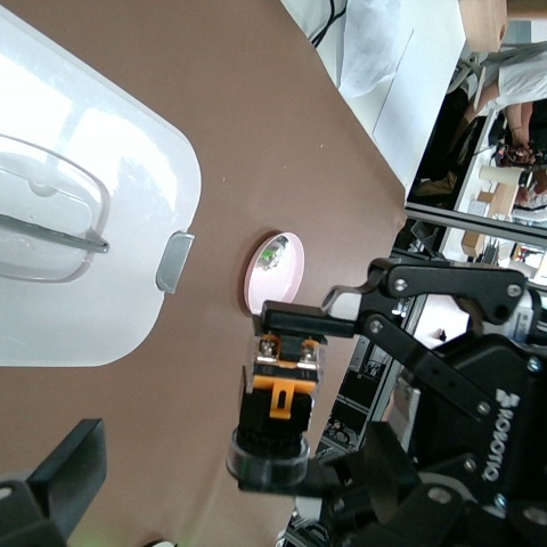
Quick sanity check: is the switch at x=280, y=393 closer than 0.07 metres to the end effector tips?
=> yep
